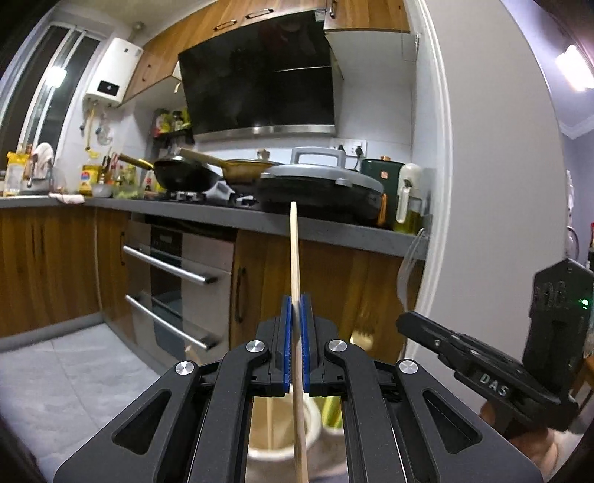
depth of the spot at (331, 240)
Give it in cm.
44.4
Estimate how far from the lens the spot at (411, 316) is. Give it in cm.
15.5
Let me know the depth of the spot at (125, 129). Give it in cm.
118.8
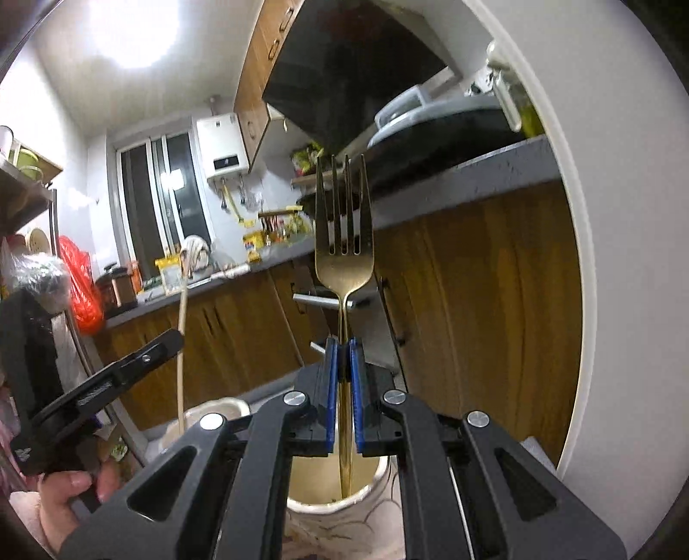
depth of the spot at (378, 451)
Give it in cm.
6.7
Estimate how far from the lens the spot at (563, 294) is. Give it in cm.
22.0
Let me know the depth of the spot at (531, 472). Give it in cm.
4.1
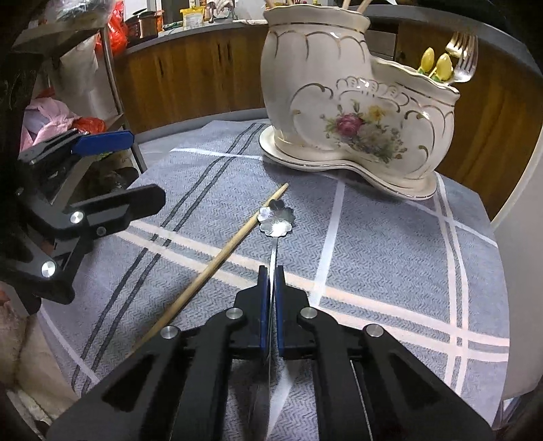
depth of the spot at (325, 51)
Give it in cm.
9.9
Estimate how far from the lens the spot at (132, 114) is. Give it in cm.
114.6
Let me know the depth of the spot at (156, 211). Give it in cm.
10.2
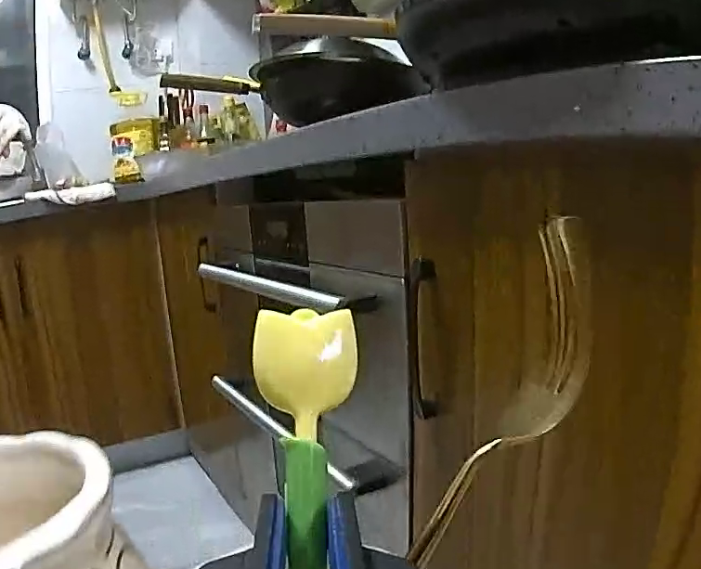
depth of the spot at (476, 1)
Give it in cm.
34.1
Estimate how far from the lens the spot at (180, 181) is. Give it in cm.
107.4
Let me know the depth of the spot at (579, 445). Give it in cm.
38.3
